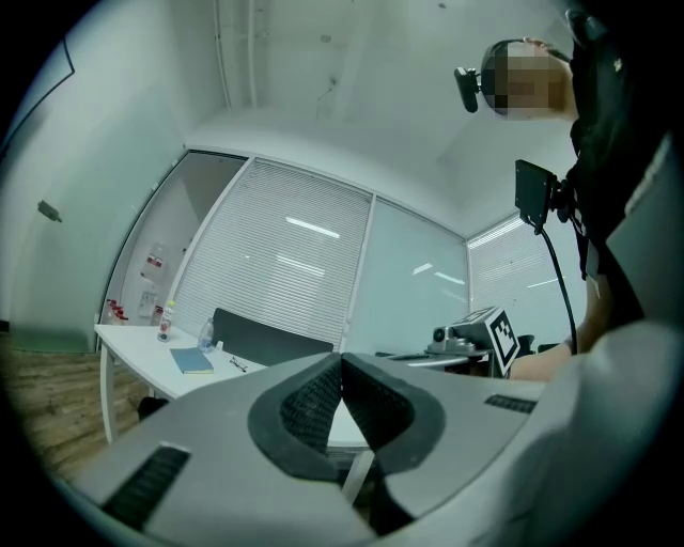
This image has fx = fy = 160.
Quick one: pixel (x=354, y=310) or pixel (x=211, y=185), which is farther out from the camera? pixel (x=211, y=185)
Camera-wise, pixel (x=263, y=192) or pixel (x=193, y=295), which is closer? pixel (x=193, y=295)
Ranking pixel (x=236, y=197) and pixel (x=477, y=308) by distance from the camera, which comes out farther? pixel (x=477, y=308)
Give the depth of pixel (x=412, y=182) relative to the camera. Use feet. Just the number. 5.5
Between pixel (x=477, y=308) and pixel (x=354, y=310), what's the distance? Use feet. Just the number. 4.5
Q: distance between pixel (x=193, y=295) and pixel (x=412, y=182)? Use feet. Just the number. 7.8
